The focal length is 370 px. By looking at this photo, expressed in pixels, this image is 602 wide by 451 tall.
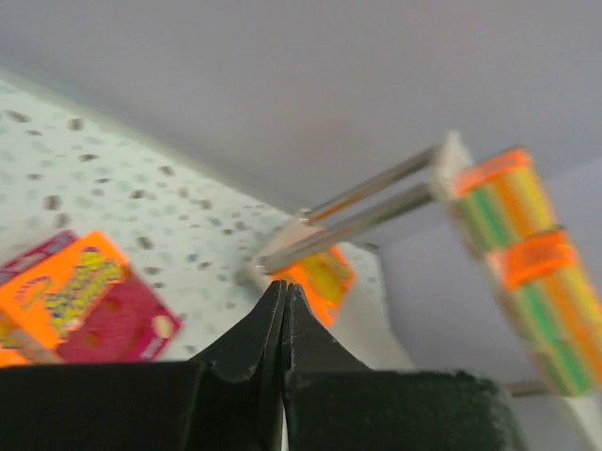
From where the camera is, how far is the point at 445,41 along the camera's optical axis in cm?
47.0

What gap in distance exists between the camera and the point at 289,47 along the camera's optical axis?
1.504 ft

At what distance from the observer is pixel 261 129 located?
1.887 feet

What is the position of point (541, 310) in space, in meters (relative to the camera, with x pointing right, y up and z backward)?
(0.245, -0.086, -0.380)

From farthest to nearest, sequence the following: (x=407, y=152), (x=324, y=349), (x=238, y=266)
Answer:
(x=407, y=152) → (x=238, y=266) → (x=324, y=349)

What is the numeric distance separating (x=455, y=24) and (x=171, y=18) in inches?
13.48

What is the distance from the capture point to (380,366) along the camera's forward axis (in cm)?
66.9

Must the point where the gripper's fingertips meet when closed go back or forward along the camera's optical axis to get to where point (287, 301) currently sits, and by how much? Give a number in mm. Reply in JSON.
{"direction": "back", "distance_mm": 29}

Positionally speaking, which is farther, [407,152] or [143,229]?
[407,152]

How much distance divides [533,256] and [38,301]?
460mm

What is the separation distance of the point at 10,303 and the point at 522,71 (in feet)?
2.166

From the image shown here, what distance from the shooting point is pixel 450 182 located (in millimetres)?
382

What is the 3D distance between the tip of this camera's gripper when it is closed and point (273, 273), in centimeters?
38.8

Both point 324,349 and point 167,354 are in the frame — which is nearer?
point 324,349

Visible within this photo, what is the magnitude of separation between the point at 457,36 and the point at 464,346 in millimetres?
614

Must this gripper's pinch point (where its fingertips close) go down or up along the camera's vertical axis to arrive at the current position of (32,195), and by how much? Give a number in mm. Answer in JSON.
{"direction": "up", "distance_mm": 60}

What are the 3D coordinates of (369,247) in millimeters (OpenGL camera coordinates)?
(163, -50, -963)

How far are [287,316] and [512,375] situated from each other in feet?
2.534

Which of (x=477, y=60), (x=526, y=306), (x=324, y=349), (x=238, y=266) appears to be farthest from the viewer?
(x=238, y=266)

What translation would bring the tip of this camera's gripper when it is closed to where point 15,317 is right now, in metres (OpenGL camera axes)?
(-0.219, -0.045, -0.134)

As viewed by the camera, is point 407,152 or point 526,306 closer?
point 526,306

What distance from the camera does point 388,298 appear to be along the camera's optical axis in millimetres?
942

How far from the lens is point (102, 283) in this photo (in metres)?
0.343

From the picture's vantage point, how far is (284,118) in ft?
1.838

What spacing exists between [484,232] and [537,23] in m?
0.302

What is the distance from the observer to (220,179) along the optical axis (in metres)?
0.635

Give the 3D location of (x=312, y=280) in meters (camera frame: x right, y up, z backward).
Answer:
(0.008, -0.077, -0.545)
